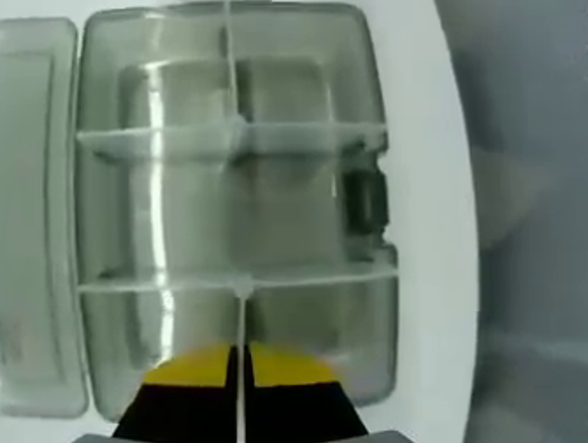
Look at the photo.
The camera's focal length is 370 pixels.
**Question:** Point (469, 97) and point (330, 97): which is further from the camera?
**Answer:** Point (469, 97) is the farther one.

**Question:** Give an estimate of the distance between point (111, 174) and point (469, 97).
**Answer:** approx 0.220 metres

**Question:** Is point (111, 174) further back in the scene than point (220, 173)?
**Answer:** No.

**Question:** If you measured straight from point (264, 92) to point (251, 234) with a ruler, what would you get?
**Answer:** Roughly 0.069 metres.

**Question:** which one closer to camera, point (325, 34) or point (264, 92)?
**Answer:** The closer one is point (325, 34).

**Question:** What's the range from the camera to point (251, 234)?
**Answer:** I'd say 0.173 metres.

